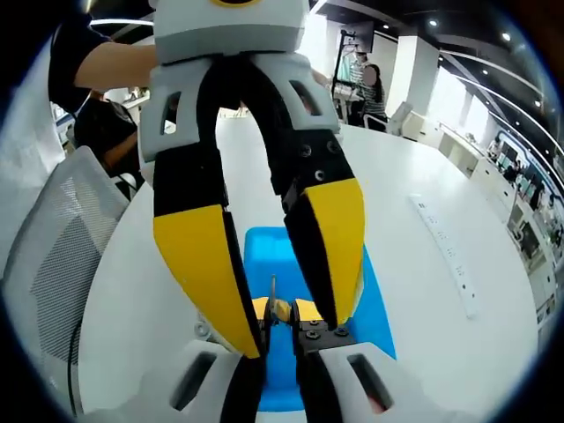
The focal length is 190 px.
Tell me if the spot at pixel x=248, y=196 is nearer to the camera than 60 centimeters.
yep
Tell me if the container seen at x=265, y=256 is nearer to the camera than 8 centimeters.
nope
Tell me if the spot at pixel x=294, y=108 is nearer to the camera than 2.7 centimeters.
nope
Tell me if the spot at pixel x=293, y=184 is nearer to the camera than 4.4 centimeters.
nope
